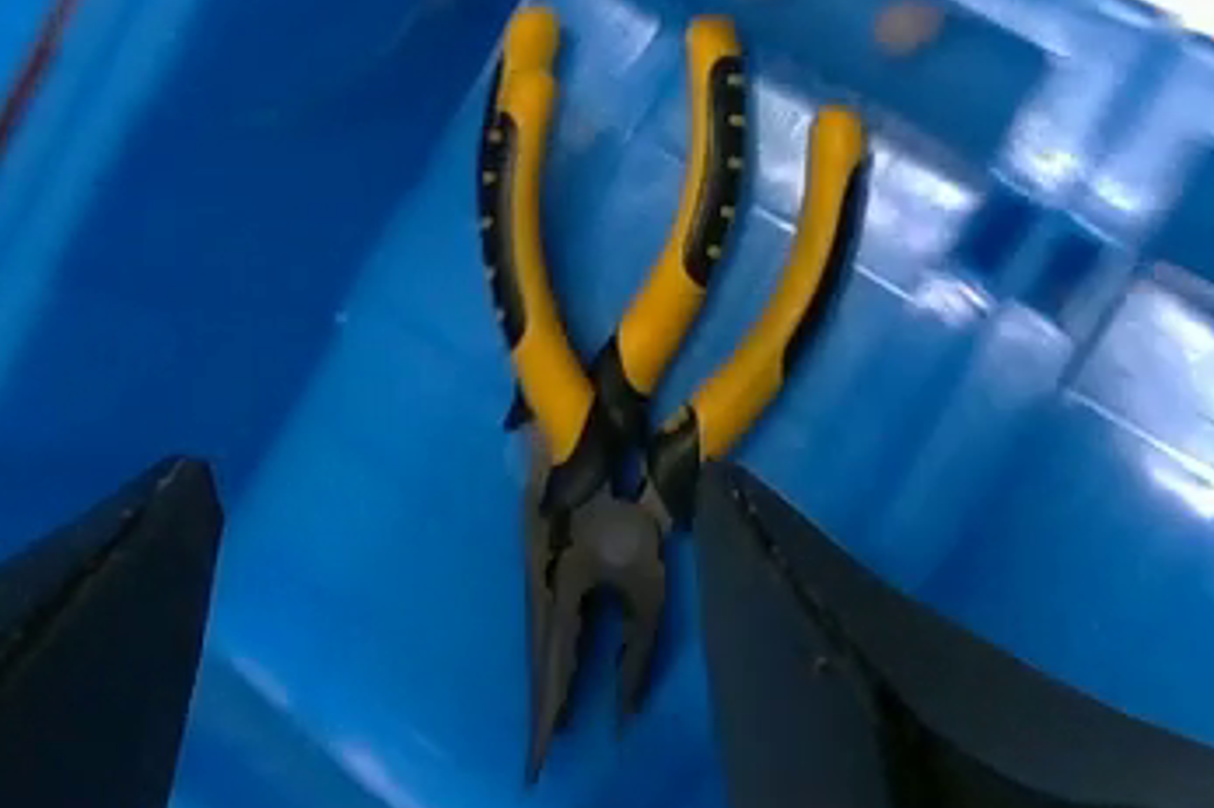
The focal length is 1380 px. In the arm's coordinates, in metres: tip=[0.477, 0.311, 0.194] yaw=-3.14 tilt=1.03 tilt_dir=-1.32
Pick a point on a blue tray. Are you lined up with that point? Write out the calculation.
Blue tray: at (1205, 390)
Where the gripper would land if lowered straight down: (768, 483)
Gap right in the picture: about 0.090 m
Gap up in the picture: about 0.020 m
Picture right, in the arm's axes = (cos(yaw), sin(yaw)) = (cos(-3.14), sin(-3.14)) = (-1.000, -0.002)
Picture up, in the arm's axes = (-sin(yaw), cos(yaw)) = (0.002, -1.000)
Move = gap right * picture right + gap up * picture up = 0.090 * (-1.000, -0.002) + 0.020 * (0.002, -1.000) = (-0.090, -0.020) m
Goal = tip + move = (0.477, 0.311) + (-0.090, -0.020) = (0.387, 0.291) m
Distance to move = sqrt((-0.090)^2 + (-0.020)^2) = 0.092 m
Lined up (within 0.02 m)? 0.092 >= 0.02, so no
